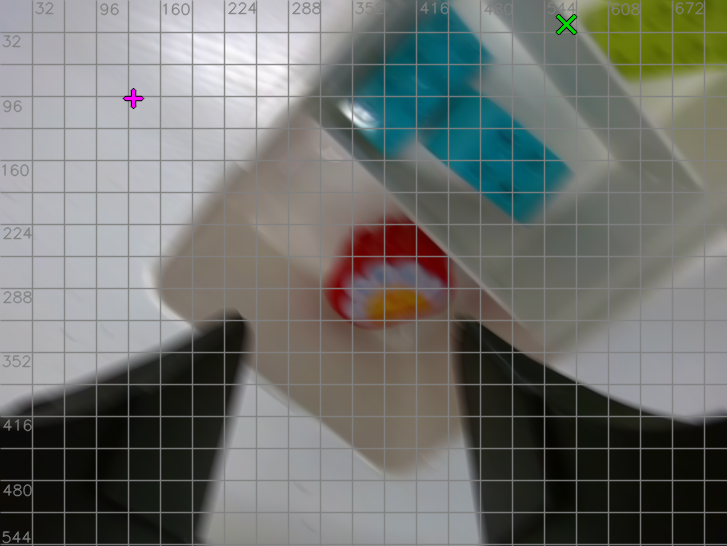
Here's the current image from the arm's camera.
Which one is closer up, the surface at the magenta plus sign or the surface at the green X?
surface at the green X
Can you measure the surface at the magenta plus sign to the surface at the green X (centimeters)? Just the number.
20.2
